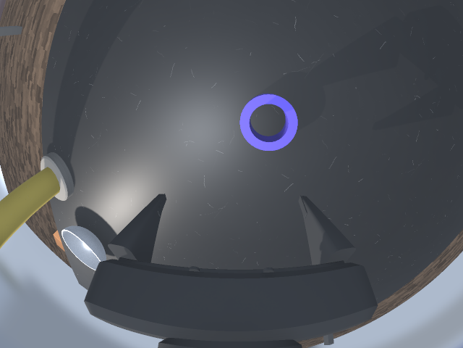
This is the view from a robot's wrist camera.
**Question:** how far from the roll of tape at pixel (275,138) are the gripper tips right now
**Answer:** 6.4 cm

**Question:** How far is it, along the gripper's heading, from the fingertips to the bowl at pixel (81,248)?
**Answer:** 4.9 cm

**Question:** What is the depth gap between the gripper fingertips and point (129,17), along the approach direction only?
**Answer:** 9.5 cm

